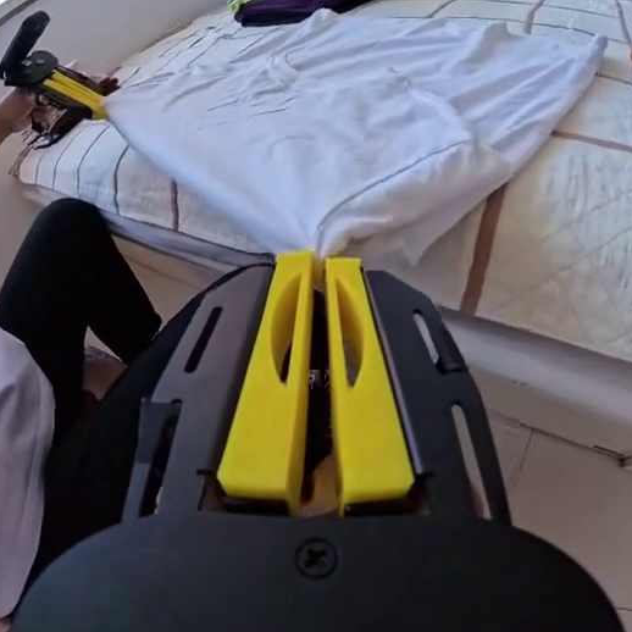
Point (150,454) lies at roughly 64 mm from the camera.
In this image, the depth of point (264,580) is roughly 43 mm.
The distance from point (572,460) to point (255,48) is 1021 mm.
Looking through the camera, point (572,460) is about 538 mm away.
In this image, the depth of point (133,212) is roughly 456 mm.
Between point (176,206) and point (255,48), the more distant from the lens is point (255,48).
The segment joining point (133,212) and point (264,580) has a length of 526 mm.
